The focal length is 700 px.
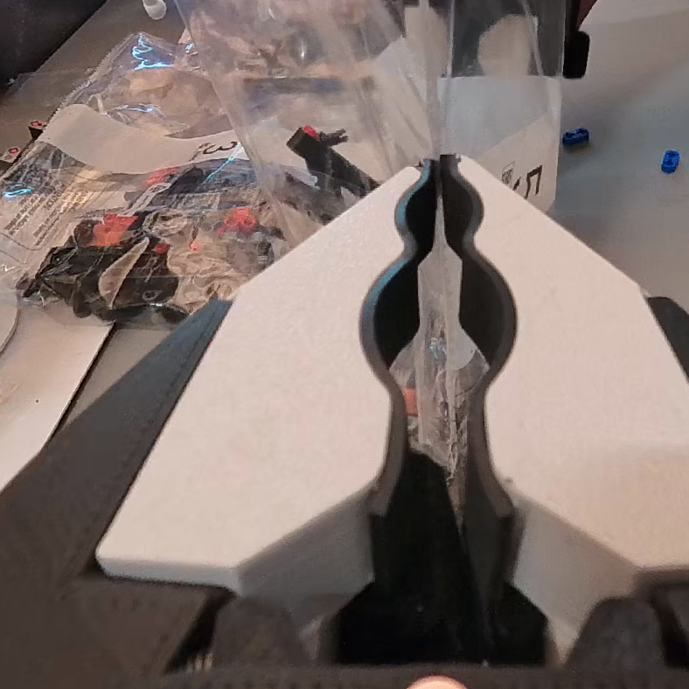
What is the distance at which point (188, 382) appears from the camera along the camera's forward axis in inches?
3.43

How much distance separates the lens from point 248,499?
0.07m

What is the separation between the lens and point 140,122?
1.424 ft

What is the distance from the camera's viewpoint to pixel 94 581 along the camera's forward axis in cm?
7.0

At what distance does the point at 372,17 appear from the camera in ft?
0.53

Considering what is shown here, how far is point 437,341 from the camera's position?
178 millimetres

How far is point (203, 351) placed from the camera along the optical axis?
0.09 m

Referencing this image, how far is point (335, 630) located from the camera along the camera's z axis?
0.736 ft
